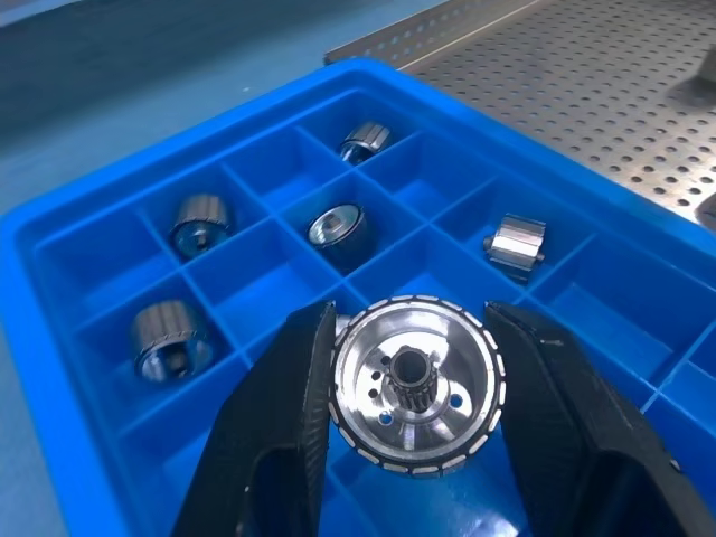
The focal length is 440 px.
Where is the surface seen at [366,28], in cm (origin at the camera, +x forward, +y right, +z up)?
(43.4, 1.0, 24.7)

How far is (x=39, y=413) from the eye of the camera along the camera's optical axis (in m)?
0.143

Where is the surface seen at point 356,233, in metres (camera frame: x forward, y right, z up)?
(0.222, 0.000, 0.021)

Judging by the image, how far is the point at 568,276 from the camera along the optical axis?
20.8 centimetres

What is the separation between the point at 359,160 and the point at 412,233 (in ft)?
0.256

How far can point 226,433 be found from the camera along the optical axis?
2.57 inches

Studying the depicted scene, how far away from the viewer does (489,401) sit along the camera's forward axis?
8.6 cm

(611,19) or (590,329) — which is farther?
(611,19)

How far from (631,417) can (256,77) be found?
403mm

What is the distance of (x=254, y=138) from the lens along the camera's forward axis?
255mm

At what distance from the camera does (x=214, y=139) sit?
242 millimetres

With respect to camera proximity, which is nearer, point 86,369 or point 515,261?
point 86,369

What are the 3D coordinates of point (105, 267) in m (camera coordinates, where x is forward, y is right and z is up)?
(0.230, -0.132, 0.004)

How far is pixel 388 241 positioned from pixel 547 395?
170 millimetres

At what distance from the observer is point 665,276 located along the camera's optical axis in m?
0.180

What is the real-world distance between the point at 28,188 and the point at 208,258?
0.692ft

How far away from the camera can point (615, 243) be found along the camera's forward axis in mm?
192

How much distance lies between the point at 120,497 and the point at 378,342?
0.312 ft

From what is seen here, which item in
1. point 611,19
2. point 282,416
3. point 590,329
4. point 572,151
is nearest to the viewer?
point 282,416

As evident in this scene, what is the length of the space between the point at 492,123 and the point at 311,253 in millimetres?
117

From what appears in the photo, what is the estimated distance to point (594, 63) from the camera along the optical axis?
363 mm

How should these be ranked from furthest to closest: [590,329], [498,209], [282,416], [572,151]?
[572,151] > [498,209] > [590,329] > [282,416]

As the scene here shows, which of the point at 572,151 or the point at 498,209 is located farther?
the point at 572,151
